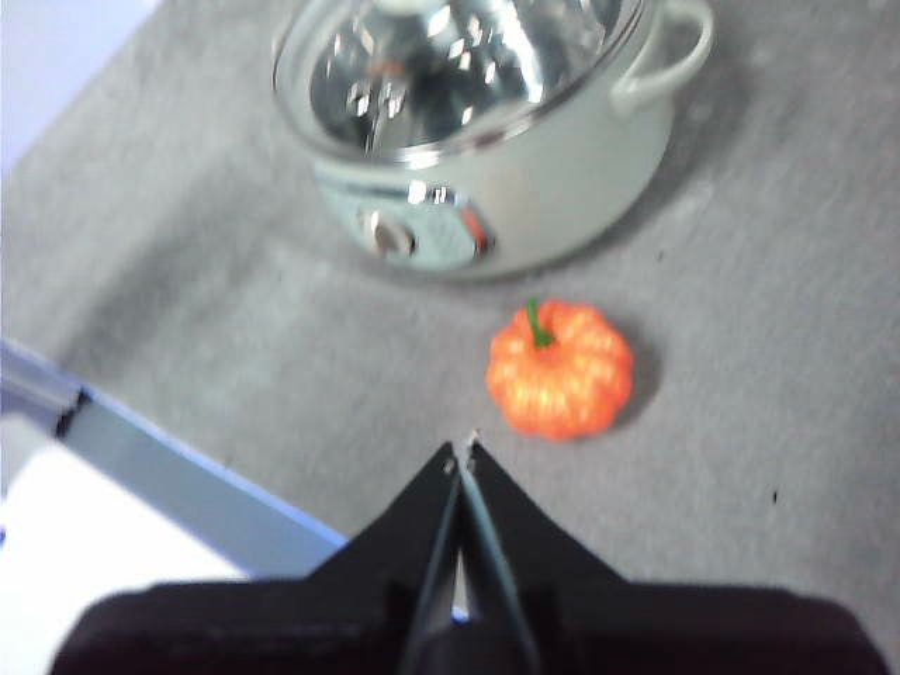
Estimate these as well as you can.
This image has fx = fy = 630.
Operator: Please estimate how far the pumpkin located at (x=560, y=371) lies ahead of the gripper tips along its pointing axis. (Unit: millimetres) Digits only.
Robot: 195
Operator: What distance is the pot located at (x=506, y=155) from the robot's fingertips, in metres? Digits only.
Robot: 0.233
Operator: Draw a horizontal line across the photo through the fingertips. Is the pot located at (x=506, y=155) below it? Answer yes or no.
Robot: no
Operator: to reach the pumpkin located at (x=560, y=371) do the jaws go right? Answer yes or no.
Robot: yes
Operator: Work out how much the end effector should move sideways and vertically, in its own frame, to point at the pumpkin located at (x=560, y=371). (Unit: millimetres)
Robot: right 54; down 69
